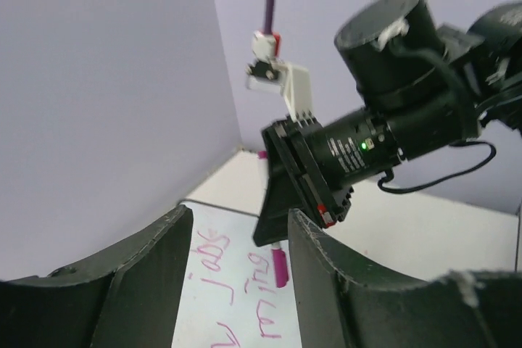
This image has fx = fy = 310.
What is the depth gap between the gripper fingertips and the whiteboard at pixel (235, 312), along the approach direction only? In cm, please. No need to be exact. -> I'd say 4cm.
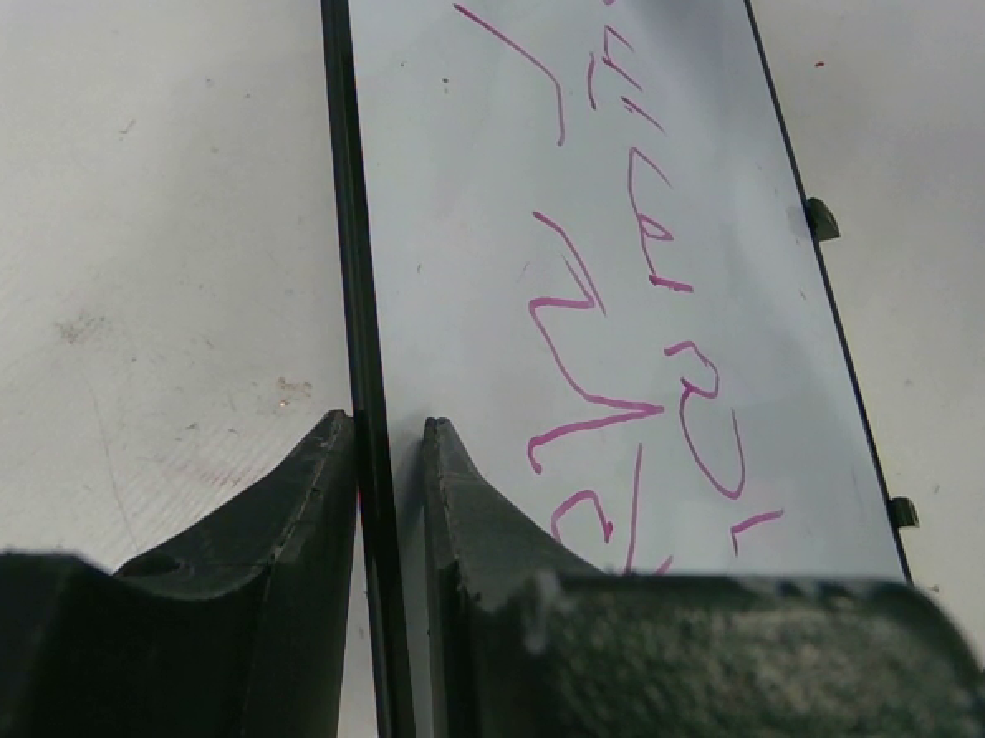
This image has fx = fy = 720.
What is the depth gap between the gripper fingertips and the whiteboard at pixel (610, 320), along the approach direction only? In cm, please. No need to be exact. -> I'd say 6cm.
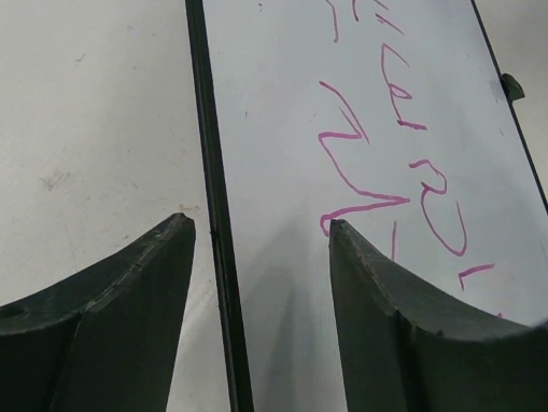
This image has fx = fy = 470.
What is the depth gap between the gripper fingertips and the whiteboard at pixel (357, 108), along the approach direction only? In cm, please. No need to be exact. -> I'd say 9cm.
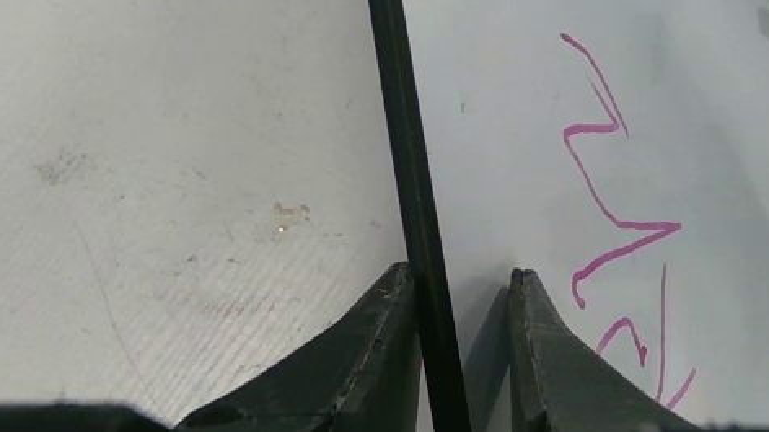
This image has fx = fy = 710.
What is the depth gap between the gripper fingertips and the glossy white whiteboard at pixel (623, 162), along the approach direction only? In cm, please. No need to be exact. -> I'd say 6cm.
